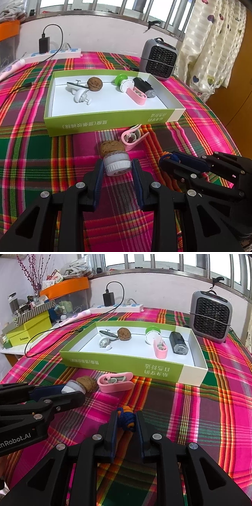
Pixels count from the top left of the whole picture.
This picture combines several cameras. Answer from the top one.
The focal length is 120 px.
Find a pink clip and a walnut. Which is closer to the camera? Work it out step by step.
Pink clip: pixel (133, 137), depth ~ 16.7 cm
Walnut: pixel (112, 147), depth ~ 12.7 cm
Depths: 12.7 < 16.7
Closer to the camera: walnut
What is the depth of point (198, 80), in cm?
61.2
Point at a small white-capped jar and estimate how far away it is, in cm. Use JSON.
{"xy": [117, 164], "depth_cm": 10.7}
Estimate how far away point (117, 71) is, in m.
0.251
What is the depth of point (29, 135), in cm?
14.0
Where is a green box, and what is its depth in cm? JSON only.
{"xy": [98, 122], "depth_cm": 15.4}
